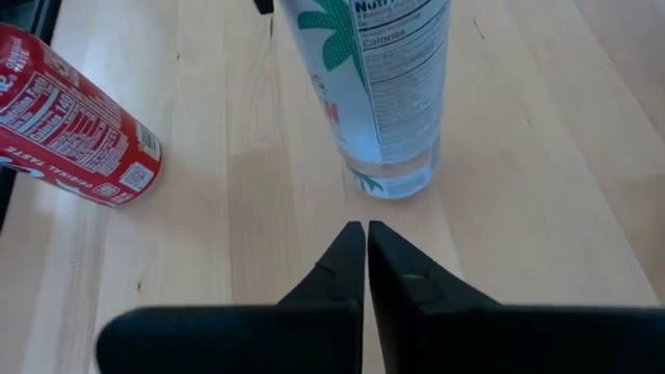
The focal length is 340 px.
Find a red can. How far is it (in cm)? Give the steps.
Location: (75, 141)
Opposite edges: (20, 171), (92, 84)
Size in the image = sqrt((92 - 20)^2 + (171 - 84)^2) = 113 px
Real size: about 6.0 cm
Depth = focal length * real size / size in the image = 340 * 6.0 / 113 = 18.1 cm
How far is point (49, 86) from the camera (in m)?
0.167
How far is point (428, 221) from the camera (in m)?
0.212
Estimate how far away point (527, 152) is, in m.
0.219
